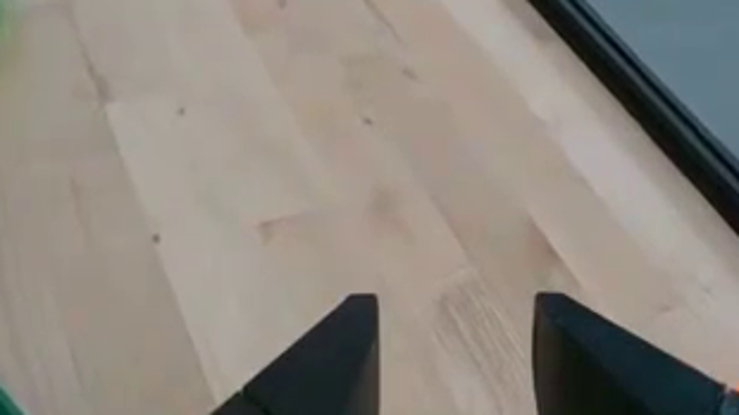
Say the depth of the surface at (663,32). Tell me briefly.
The surface at (663,32) lies at roughly 221.5 centimetres from the camera.
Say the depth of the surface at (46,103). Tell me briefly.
The surface at (46,103) lies at roughly 38.4 centimetres from the camera.
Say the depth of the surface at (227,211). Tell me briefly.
The surface at (227,211) lies at roughly 36.3 centimetres from the camera.
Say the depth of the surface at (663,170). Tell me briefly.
The surface at (663,170) lies at roughly 44.5 centimetres from the camera.
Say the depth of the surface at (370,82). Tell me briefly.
The surface at (370,82) lies at roughly 44.4 centimetres from the camera.
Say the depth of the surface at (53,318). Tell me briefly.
The surface at (53,318) lies at roughly 30.9 centimetres from the camera.
